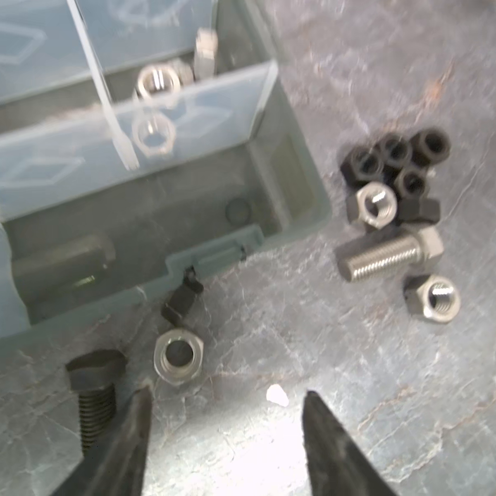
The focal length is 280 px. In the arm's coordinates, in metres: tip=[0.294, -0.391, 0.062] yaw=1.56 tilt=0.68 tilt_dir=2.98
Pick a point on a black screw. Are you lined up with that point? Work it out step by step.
Black screw: pixel (94, 370)
Where the gripper would land if it went straight down: (211, 370)
Offset right in the picture ≈ -0.052 m
Offset up in the picture ≈ 0.006 m
Picture right, in the arm's axes = (cos(yaw), sin(yaw)) = (cos(1.56), sin(1.56)) = (0.011, 1.000)
Picture up, in the arm's axes = (-sin(yaw), cos(yaw)) = (-1.000, 0.011)
Move = offset right × picture right + offset up × picture up = -0.052 × (0.011, 1.000) + 0.006 × (-1.000, 0.011) = (-0.007, -0.052) m
Target = tip + move = (0.294, -0.391) + (-0.007, -0.052) = (0.287, -0.443) m
Length of the move = √((-0.007)² + (-0.052)²) = 0.052 m
Lined up (within 0.02 m)? 0.052 ≥ 0.02, so no
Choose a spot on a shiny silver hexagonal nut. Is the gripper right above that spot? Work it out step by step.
Shiny silver hexagonal nut: pixel (373, 202)
Where the gripper would land if it went straight down: (211, 370)
Offset right in the picture ≈ 0.097 m
Offset up in the picture ≈ 0.089 m
Picture right, in the arm's axes = (cos(yaw), sin(yaw)) = (cos(1.56), sin(1.56)) = (0.011, 1.000)
Picture up, in the arm's axes = (-sin(yaw), cos(yaw)) = (-1.000, 0.011)
Move = offset right × picture right + offset up × picture up = 0.097 × (0.011, 1.000) + 0.089 × (-1.000, 0.011) = (-0.088, 0.098) m
Target = tip + move = (0.294, -0.391) + (-0.088, 0.098) = (0.206, -0.293) m
Length of the move = √((-0.088)² + 0.098²) = 0.132 m
Lined up (within 0.02 m)? 0.132 ≥ 0.02, so no
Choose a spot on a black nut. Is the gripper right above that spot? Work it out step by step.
Black nut: pixel (430, 141)
Where the gripper would land if it went straight down: (211, 370)
Offset right in the picture ≈ 0.138 m
Offset up in the picture ≈ 0.126 m
Picture right, in the arm's axes = (cos(yaw), sin(yaw)) = (cos(1.56), sin(1.56)) = (0.011, 1.000)
Picture up, in the arm's axes = (-sin(yaw), cos(yaw)) = (-1.000, 0.011)
Move = offset right × picture right + offset up × picture up = 0.138 × (0.011, 1.000) + 0.126 × (-1.000, 0.011) = (-0.124, 0.139) m
Target = tip + move = (0.294, -0.391) + (-0.124, 0.139) = (0.170, -0.252) m
Length of the move = √((-0.124)² + 0.139²) = 0.186 m
Lined up (within 0.02 m)? 0.186 ≥ 0.02, so no
